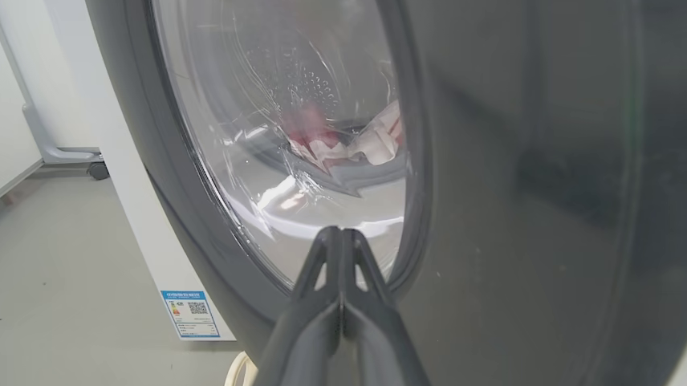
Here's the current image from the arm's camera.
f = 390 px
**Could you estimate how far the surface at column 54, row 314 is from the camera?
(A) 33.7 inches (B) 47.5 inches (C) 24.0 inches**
(C)

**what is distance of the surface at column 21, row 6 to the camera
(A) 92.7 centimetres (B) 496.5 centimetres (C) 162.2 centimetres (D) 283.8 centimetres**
(A)

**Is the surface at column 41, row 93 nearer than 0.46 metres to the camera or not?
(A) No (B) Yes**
(A)

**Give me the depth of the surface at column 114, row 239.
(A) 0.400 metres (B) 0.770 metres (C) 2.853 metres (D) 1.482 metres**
(B)

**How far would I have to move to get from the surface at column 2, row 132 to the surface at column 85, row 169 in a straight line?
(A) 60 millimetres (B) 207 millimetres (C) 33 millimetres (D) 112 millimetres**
(B)

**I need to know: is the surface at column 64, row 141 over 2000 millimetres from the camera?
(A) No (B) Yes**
(A)

